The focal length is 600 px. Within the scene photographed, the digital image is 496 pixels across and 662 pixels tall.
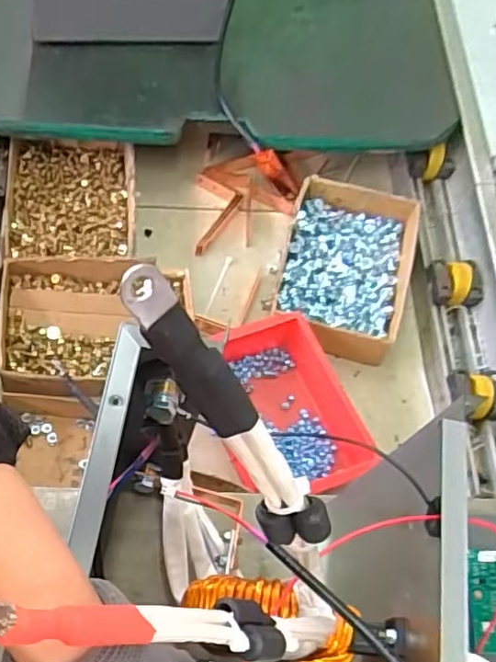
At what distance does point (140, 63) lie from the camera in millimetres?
886

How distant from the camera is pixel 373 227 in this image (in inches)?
34.26

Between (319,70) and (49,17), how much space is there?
0.342 meters

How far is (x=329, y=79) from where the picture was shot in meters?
0.900

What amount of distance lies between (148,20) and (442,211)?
1.415 ft

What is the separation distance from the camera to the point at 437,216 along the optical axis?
89.7cm

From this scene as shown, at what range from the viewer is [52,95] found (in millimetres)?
889

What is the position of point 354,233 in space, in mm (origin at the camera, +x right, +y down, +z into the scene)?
(118, -101, 863)

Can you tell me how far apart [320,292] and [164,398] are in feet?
1.401

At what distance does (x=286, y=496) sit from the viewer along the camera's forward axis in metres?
0.242

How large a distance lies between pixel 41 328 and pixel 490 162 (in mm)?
563

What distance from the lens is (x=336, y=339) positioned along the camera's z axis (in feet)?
2.484

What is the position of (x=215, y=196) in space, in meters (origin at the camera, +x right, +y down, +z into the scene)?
(-0.056, -0.156, 0.871)

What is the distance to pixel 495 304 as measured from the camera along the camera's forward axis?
2.586 ft

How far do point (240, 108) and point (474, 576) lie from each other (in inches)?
24.15

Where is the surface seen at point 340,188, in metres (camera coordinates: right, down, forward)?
(0.099, -0.153, 0.869)

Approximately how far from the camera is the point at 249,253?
33.20 inches
